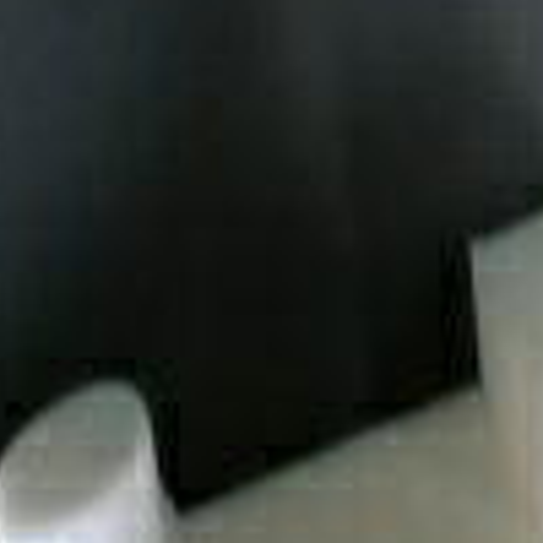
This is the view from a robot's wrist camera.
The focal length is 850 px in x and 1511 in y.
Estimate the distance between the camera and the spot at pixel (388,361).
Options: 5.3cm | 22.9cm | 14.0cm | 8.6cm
14.0cm
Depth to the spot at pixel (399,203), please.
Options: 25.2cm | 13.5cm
13.5cm
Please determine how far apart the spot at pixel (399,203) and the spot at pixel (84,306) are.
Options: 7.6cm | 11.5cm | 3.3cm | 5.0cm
5.0cm
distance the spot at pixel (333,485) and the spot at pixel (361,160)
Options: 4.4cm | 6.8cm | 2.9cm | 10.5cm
2.9cm
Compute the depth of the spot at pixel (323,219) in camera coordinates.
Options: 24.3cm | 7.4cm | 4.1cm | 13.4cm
13.4cm
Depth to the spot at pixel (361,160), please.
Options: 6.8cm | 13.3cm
13.3cm
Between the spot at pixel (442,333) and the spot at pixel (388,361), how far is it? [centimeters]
0.9cm
